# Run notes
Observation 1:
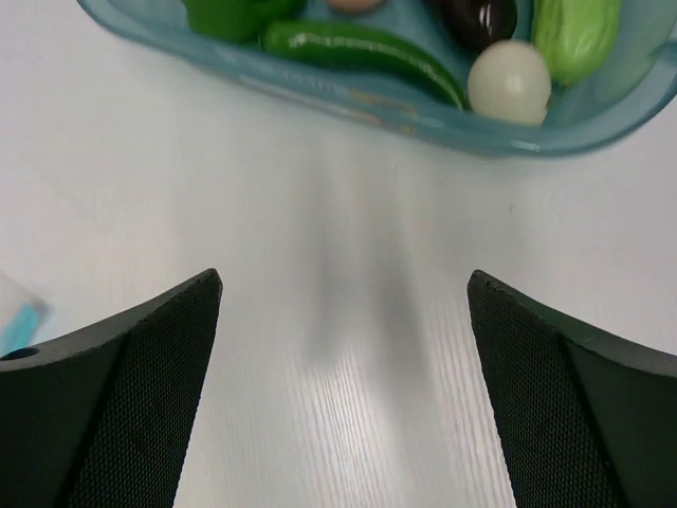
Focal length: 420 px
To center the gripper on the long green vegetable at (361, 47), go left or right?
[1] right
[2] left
[1]
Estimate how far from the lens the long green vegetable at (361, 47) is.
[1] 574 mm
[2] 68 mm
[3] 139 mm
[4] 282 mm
[4]
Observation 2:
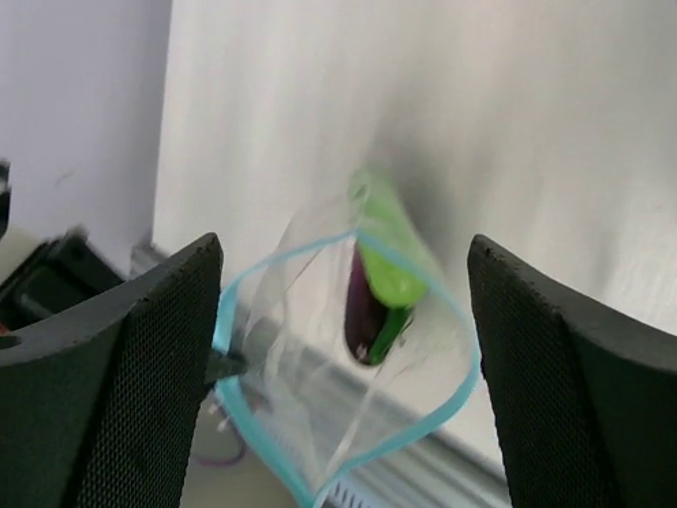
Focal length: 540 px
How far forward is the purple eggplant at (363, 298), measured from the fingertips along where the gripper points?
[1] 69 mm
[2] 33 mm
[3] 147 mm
[3]
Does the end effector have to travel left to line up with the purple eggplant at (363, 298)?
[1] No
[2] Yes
[1]
